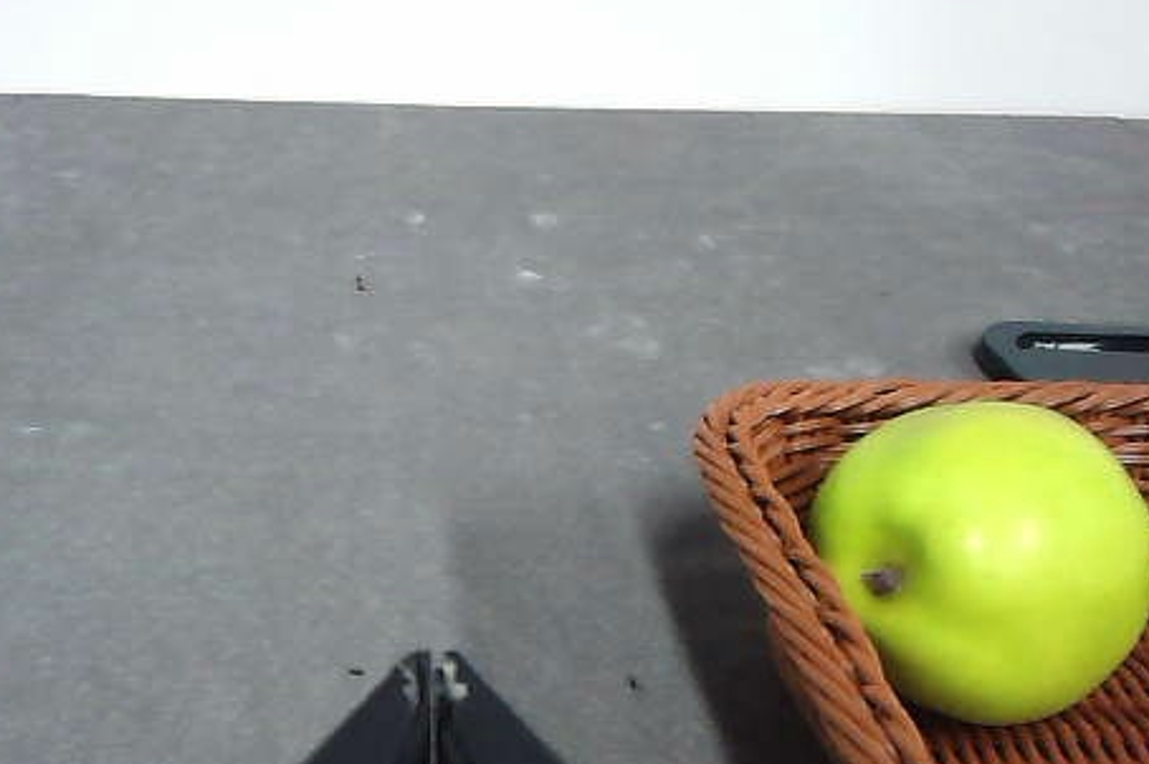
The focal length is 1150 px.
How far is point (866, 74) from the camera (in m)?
0.771
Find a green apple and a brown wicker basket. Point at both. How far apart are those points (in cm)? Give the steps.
Green apple: pixel (983, 557), depth ≈ 23.9 cm
Brown wicker basket: pixel (793, 585), depth ≈ 24.0 cm
Gap in the image plane ≈ 3.9 cm
Depth gap = 24.0 - 23.9 = 0.1 cm
Straight-line distance = √(gap in the image plane² + depth gap²) = √(3.9² + 0.1²) = 3.9 cm
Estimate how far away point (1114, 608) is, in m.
0.244
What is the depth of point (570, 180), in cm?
64.0
